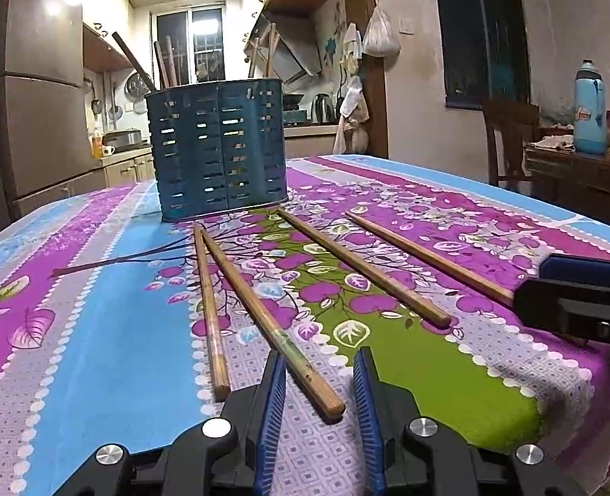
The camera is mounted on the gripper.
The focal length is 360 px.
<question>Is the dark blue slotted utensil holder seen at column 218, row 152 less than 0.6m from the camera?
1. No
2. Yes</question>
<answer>2</answer>
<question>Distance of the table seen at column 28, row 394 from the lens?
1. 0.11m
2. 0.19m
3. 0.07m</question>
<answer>1</answer>
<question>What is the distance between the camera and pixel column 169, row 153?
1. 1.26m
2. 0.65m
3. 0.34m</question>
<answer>3</answer>
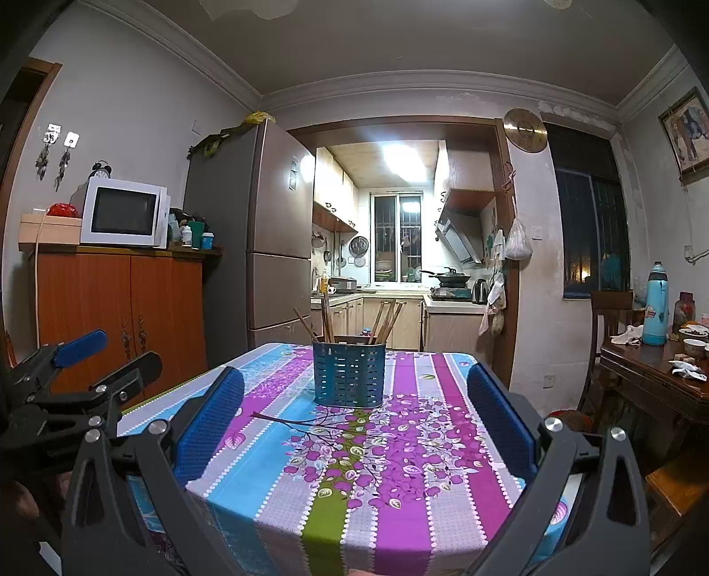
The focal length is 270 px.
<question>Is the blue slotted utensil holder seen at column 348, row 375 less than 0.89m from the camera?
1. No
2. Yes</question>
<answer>2</answer>
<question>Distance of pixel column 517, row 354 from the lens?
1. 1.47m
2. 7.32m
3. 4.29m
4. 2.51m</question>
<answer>1</answer>
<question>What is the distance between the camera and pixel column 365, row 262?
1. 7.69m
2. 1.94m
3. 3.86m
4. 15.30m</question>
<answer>3</answer>
